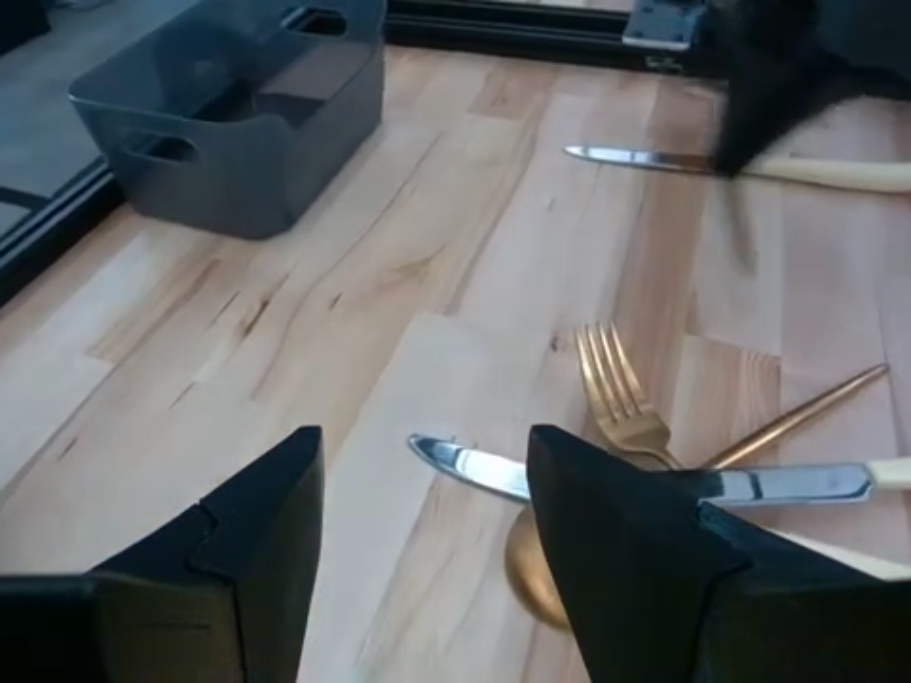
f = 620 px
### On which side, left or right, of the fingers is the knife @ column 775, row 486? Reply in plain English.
Right!

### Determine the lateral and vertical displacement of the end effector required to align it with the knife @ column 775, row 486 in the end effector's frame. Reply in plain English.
Move the gripper 0.14m to the right and 0.07m down.

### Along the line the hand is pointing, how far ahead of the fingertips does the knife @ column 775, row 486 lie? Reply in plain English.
Looks like 0.10m.

